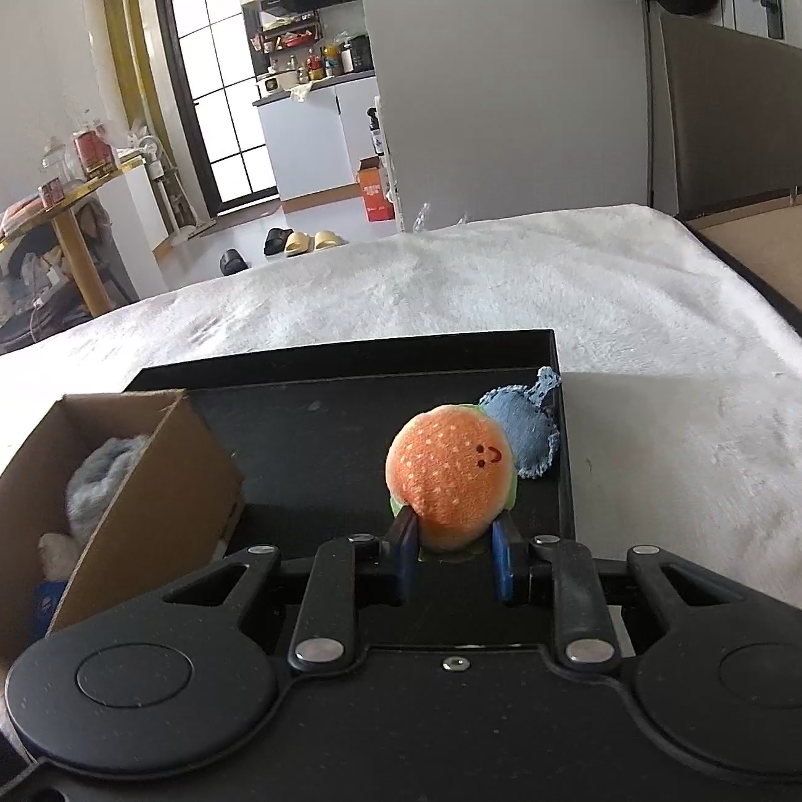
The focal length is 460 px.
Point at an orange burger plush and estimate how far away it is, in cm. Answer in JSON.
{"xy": [448, 463], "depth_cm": 13.2}
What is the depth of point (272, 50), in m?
2.00
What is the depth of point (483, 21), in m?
1.02
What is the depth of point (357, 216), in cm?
208.7
